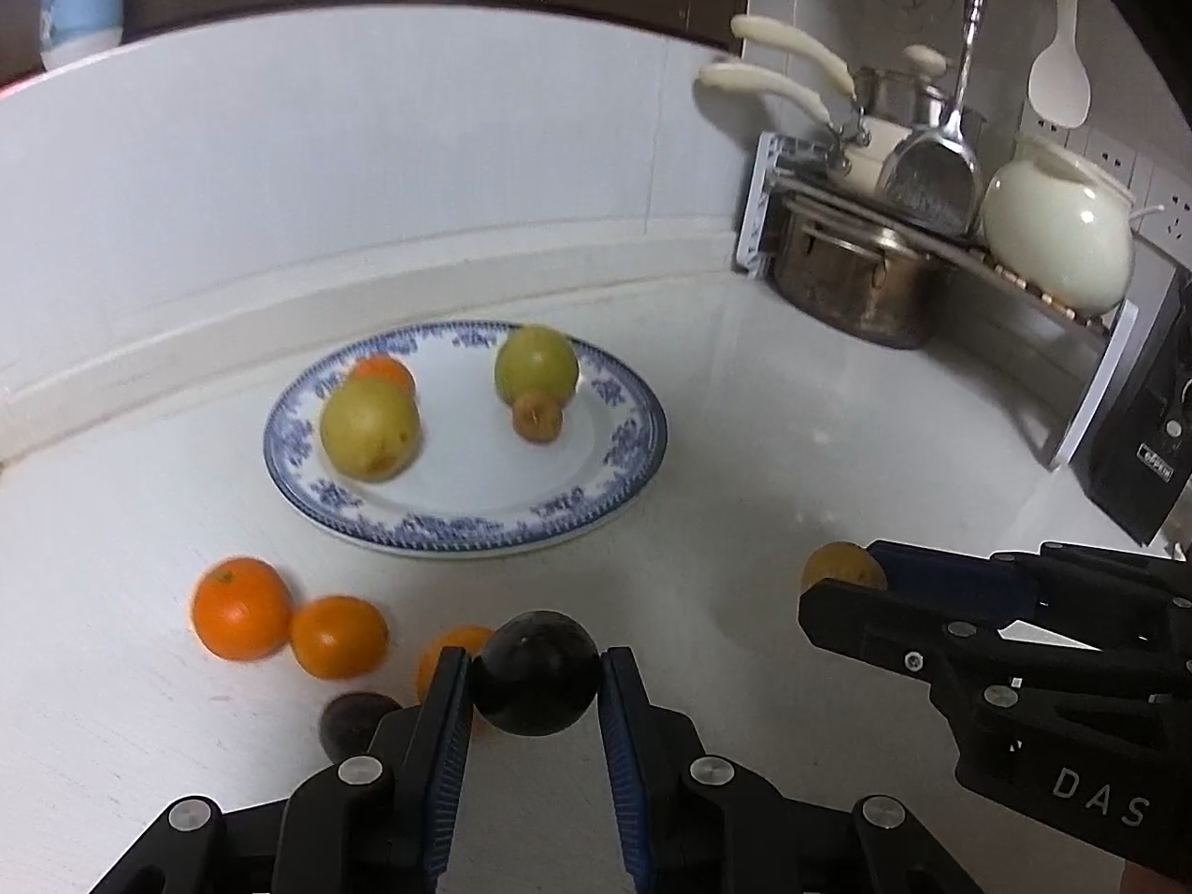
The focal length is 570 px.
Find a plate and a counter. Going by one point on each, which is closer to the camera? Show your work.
Plate: pixel (626, 482), depth ≈ 26.7 cm
Counter: pixel (776, 463), depth ≈ 30.9 cm
Comparison: 26.7 < 30.9
Closer to the camera: plate
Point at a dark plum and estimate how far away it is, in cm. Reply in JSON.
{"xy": [535, 673], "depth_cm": 10.8}
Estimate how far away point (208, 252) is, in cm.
30.4
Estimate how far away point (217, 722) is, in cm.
17.7
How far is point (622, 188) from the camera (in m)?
0.448
